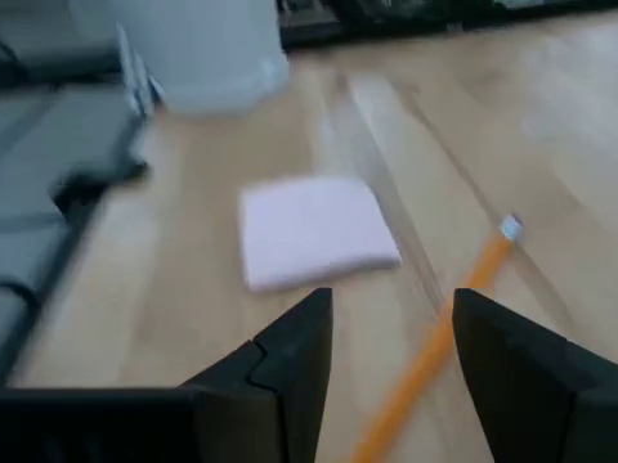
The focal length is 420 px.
Input: In this camera frame, is the orange pencil at 374,445 above or below where the gripper is pointing, i.e. should it move up or down?
Output: down
Input: How far to the left or right of where the gripper is pointing is the orange pencil at 374,445, in centimetres?
Output: 0.3 centimetres left
